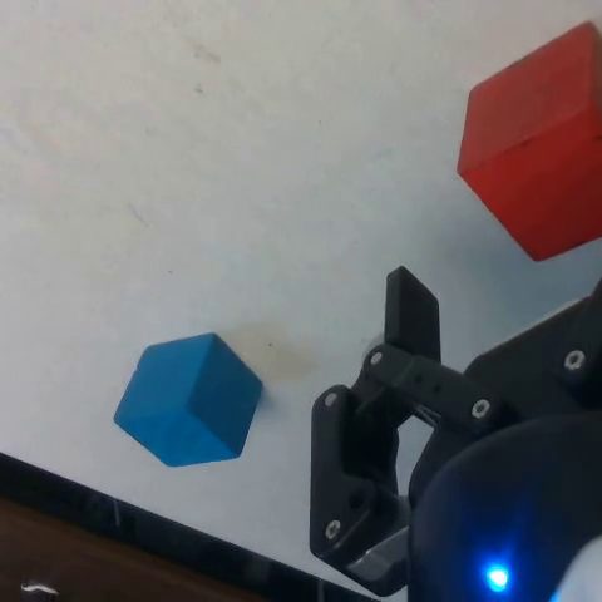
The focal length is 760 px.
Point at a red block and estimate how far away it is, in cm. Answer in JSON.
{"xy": [559, 138], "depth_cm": 23.0}
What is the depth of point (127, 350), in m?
0.435
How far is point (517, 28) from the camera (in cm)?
26.0
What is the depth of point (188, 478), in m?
0.545
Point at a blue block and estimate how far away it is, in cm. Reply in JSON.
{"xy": [187, 399], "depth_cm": 38.3}
